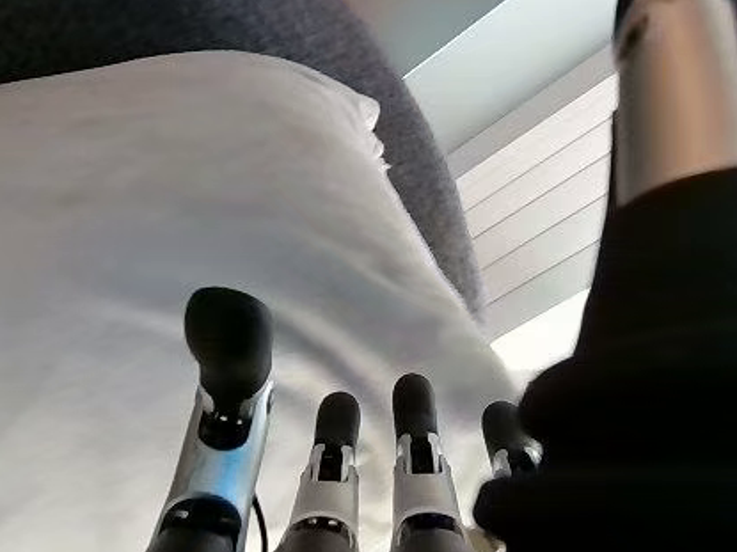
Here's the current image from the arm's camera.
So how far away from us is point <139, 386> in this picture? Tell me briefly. Looking through the camera, point <139, 386> is about 18.6 centimeters away.
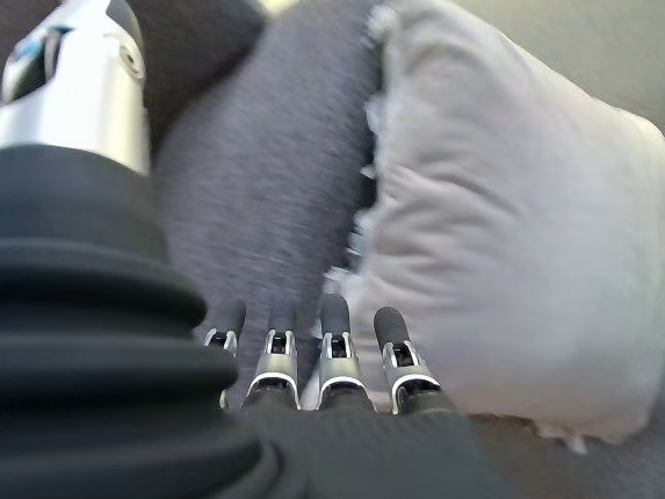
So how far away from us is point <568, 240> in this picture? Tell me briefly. Looking through the camera, point <568, 240> is about 30.2 centimeters away.
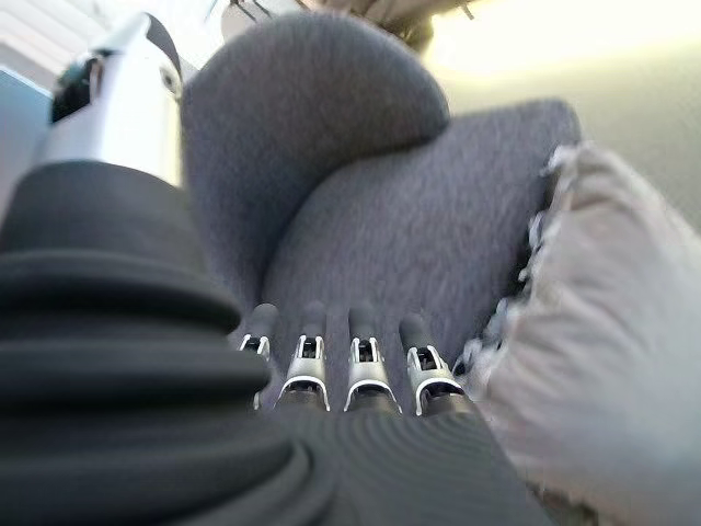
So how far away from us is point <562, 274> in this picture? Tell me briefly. Looking through the camera, point <562, 274> is about 36.4 centimeters away.
